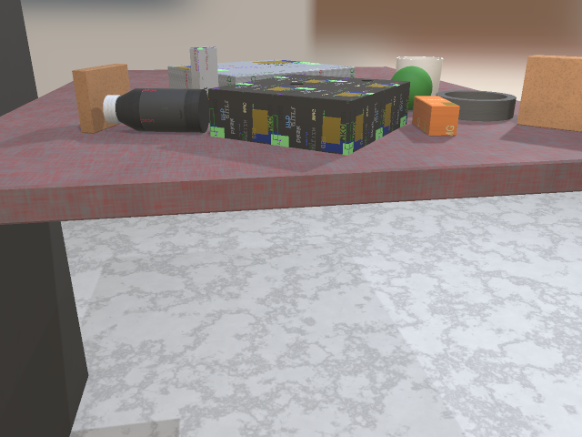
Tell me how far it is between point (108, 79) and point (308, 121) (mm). 246 mm
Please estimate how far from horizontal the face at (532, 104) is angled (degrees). 90 degrees
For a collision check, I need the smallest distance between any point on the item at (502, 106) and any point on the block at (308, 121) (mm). 71 mm
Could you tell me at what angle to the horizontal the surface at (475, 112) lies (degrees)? 90 degrees
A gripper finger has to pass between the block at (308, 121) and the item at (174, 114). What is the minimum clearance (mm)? 10 mm
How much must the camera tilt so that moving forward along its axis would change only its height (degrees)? 68 degrees
